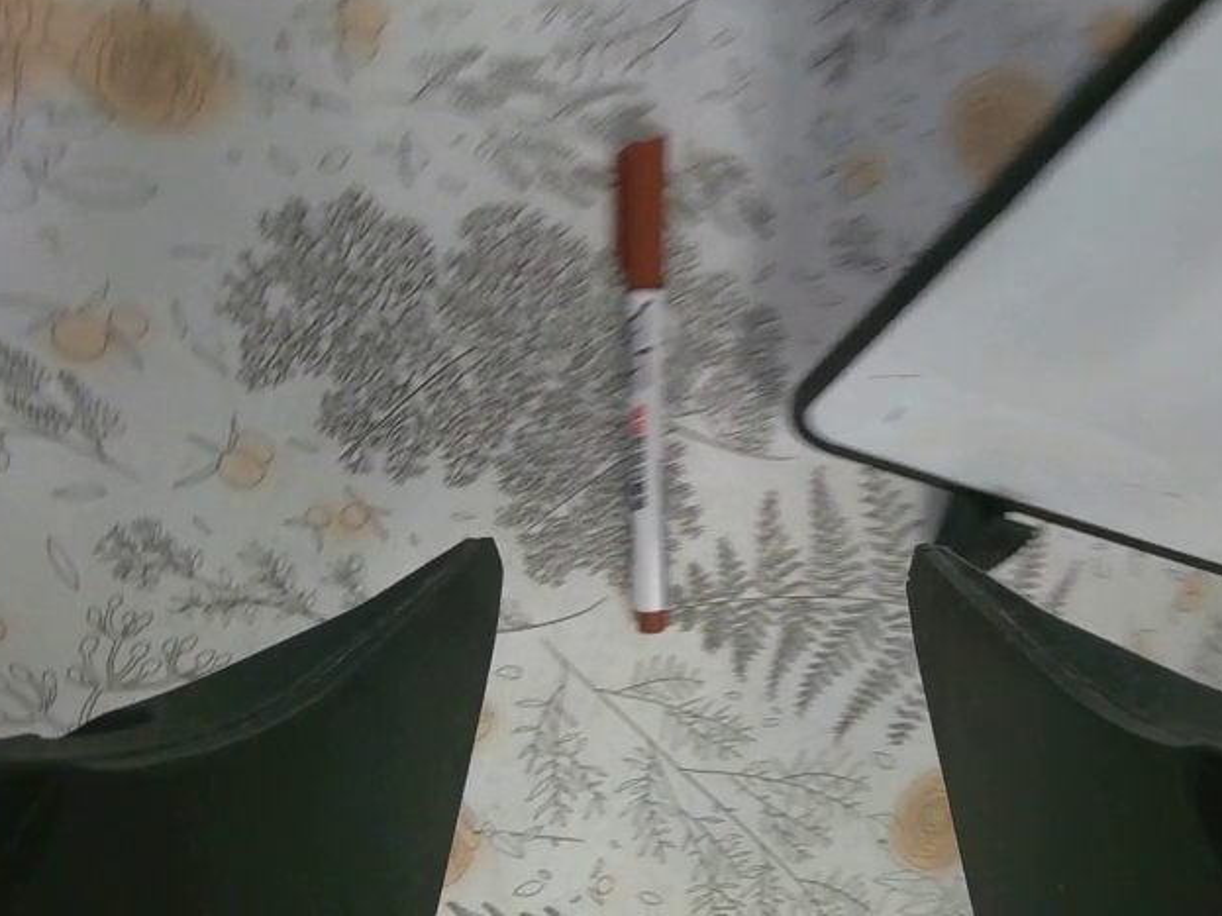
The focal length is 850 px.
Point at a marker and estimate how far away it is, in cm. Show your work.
Location: (644, 155)
Endpoints: (641, 142), (643, 630)
Span in pixels = sqrt((643 - 641)**2 + (630 - 142)**2) = 488 px
Real span ~ 13.8 cm
Distance from the camera = focal length * real span / span in pixels = 850 * 13.8 / 488 = 24.0 cm
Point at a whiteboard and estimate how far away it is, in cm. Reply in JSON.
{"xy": [1215, 357], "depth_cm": 19.4}
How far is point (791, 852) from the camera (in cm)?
28.4
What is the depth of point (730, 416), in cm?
25.7
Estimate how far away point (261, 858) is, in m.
0.070
